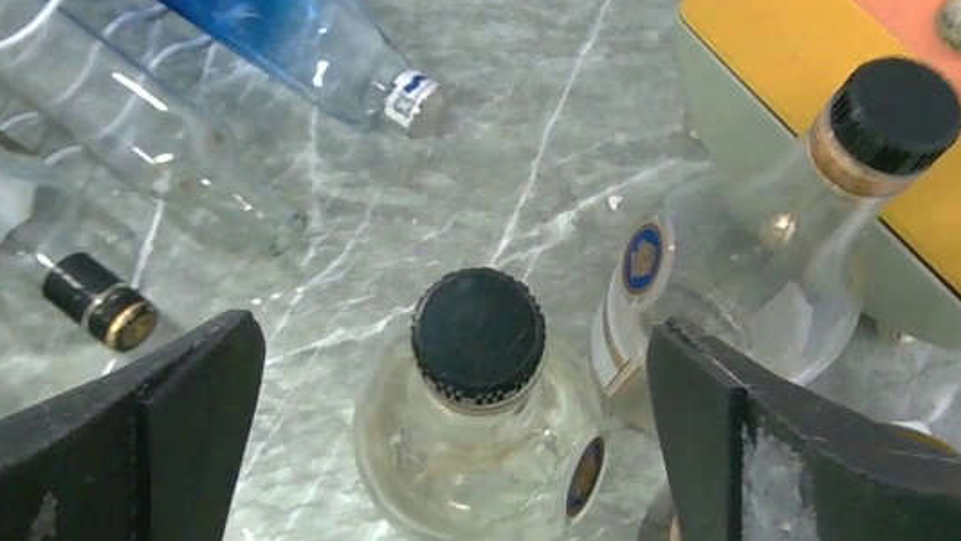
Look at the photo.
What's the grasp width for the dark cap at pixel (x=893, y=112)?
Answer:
1.1 inches
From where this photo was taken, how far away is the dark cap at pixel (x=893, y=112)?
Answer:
7.2 inches
